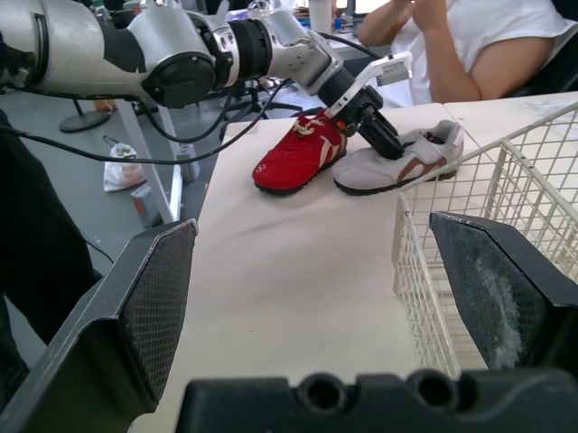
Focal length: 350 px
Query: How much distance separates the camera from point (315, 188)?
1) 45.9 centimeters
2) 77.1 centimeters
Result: 1
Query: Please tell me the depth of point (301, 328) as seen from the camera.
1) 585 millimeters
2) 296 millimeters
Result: 2
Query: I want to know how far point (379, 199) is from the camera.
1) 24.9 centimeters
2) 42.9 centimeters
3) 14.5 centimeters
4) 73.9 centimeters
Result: 2
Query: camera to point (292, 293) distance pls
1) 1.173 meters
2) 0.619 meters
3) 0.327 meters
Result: 3
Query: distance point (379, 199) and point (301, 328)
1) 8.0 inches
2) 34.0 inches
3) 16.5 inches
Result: 1
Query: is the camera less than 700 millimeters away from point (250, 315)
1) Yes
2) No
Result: 1
